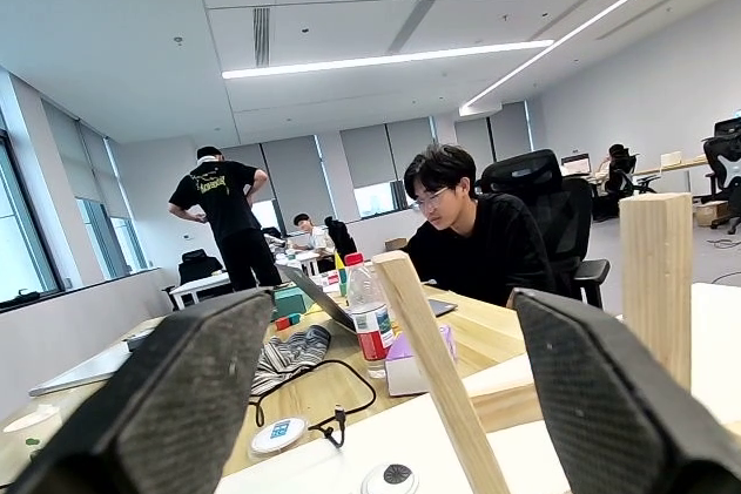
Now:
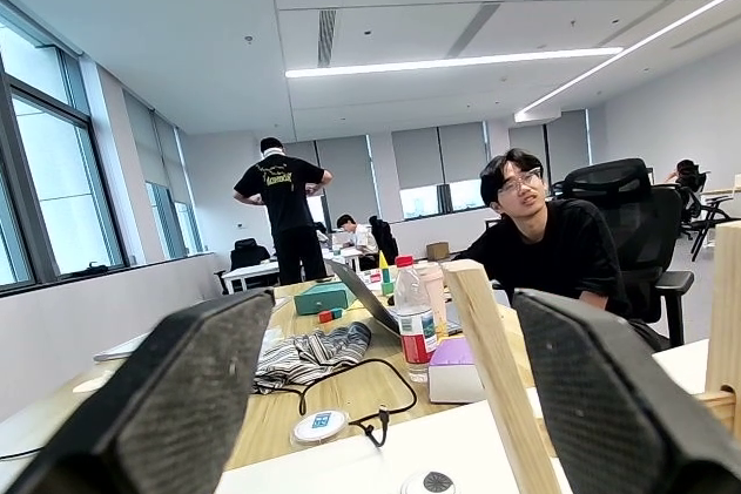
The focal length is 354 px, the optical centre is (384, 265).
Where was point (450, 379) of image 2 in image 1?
[407, 371]
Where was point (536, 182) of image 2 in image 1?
moved
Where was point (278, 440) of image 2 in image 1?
[236, 456]
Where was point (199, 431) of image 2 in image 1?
on the gripper
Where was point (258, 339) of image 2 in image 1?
on the gripper
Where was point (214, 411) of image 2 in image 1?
on the gripper
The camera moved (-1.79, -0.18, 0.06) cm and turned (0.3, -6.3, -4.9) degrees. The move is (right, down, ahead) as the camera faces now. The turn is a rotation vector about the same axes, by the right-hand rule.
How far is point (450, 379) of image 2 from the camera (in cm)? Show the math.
Same point in image 1: (407, 371)
Lens distortion: small
Without the rotation = (407, 371) rotated by (-0.3, 6.3, 4.9) degrees = (437, 378)
Parallax in x = 437 − 450 = -13 px
Pixels from centre = 437 − 384 = 53 px
Depth = (focal length × move right − pixels from centre × move ahead) ÷ parallax = (354 × (-1.79) − 53 × 0.06) ÷ (-13) = (-633.66 − 3.18) ÷ (-13) = -636.84 ÷ (-13) = 49.0 cm
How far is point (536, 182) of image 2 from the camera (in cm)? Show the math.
Same point in image 1: it moved, so can't triangulate
Depth ≈ 102.6 cm
